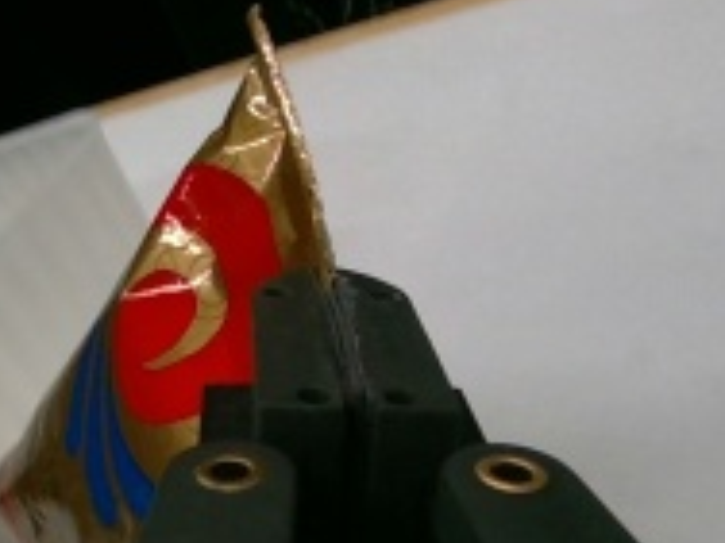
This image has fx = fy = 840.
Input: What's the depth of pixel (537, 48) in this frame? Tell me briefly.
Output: Its depth is about 0.409 m.
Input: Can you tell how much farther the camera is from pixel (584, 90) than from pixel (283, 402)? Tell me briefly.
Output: Approximately 0.284 m.
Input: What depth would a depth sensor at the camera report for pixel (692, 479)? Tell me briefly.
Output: It's roughly 0.205 m from the lens.
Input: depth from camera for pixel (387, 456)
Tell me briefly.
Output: The camera is 0.079 m from pixel (387, 456).
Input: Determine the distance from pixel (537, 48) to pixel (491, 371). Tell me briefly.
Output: Looks like 0.207 m.
